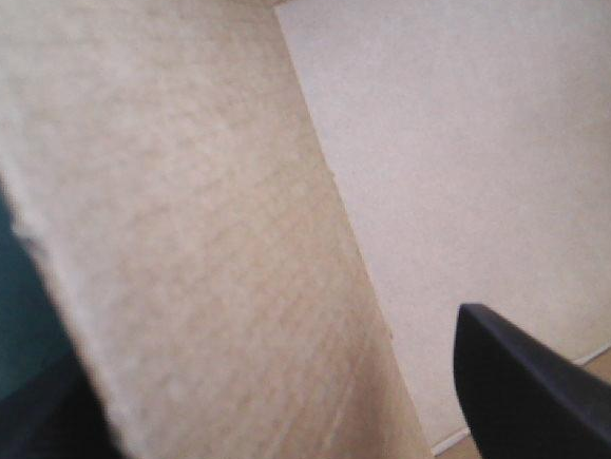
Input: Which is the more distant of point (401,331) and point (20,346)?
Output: It's point (401,331).
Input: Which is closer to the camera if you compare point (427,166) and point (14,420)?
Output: It looks like point (14,420) is nearer.
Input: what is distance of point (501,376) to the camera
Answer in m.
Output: Looks like 0.098 meters.
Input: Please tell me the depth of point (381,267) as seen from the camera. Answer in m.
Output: Roughly 0.192 meters from the viewpoint.
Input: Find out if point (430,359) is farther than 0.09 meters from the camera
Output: Yes.
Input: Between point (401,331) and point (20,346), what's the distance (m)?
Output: They're about 0.126 meters apart.
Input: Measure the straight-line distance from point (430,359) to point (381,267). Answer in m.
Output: Close to 0.041 meters.
